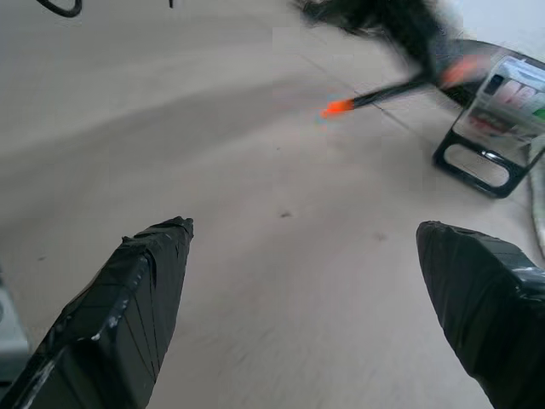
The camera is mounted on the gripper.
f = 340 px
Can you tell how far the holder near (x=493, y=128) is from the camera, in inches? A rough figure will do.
13 in.
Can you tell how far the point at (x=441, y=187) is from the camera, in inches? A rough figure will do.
13 in.
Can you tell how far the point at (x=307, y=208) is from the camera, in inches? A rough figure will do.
11 in.
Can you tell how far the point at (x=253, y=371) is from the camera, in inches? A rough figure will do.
7 in.
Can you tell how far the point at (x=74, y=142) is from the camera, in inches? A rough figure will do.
11 in.
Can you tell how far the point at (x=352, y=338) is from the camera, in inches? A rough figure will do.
8 in.
